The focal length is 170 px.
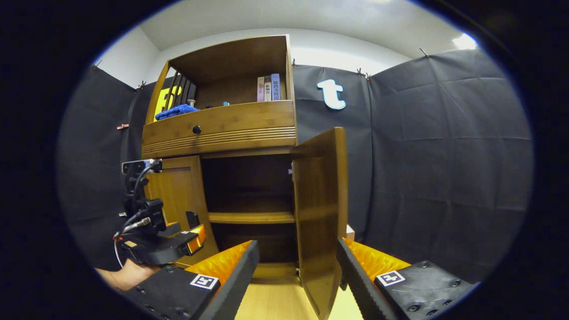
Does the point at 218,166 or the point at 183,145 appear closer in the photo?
the point at 183,145

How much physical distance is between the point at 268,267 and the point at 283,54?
1086 millimetres

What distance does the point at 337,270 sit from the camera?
0.144 meters

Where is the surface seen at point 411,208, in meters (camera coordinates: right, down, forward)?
(0.742, 0.313, 0.686)

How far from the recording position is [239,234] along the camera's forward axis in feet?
2.597

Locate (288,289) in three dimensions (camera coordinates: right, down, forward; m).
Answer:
(0.005, 0.587, 0.450)

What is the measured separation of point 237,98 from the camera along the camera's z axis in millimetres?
795

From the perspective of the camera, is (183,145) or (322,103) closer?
(183,145)

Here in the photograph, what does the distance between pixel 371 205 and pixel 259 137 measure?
39.42 inches

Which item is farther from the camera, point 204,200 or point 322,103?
point 322,103

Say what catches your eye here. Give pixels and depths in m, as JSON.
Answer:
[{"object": "shoe cabinet", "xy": [222, 130], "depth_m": 0.423}]

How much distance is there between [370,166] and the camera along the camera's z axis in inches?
39.72

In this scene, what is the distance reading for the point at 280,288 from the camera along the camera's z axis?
1.506 ft

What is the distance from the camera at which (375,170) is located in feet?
3.231

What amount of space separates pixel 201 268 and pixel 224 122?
0.420 m

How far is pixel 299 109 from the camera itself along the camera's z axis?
0.966 meters

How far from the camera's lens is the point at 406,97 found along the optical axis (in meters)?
0.729

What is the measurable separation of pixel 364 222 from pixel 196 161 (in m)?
1.142
